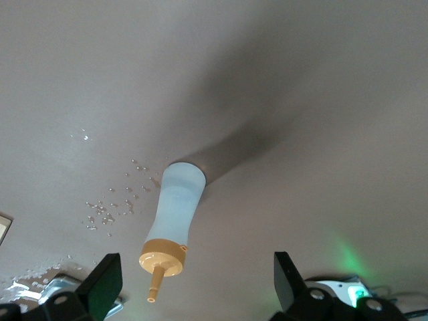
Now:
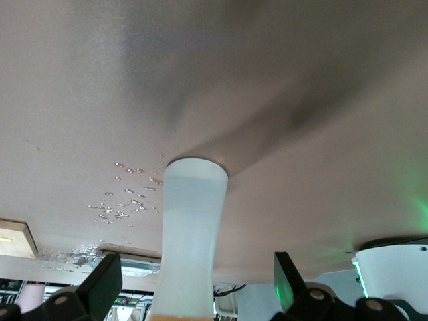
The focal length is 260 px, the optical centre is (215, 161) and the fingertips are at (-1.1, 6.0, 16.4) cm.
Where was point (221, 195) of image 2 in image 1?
[197, 200]
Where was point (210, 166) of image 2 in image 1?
[196, 172]
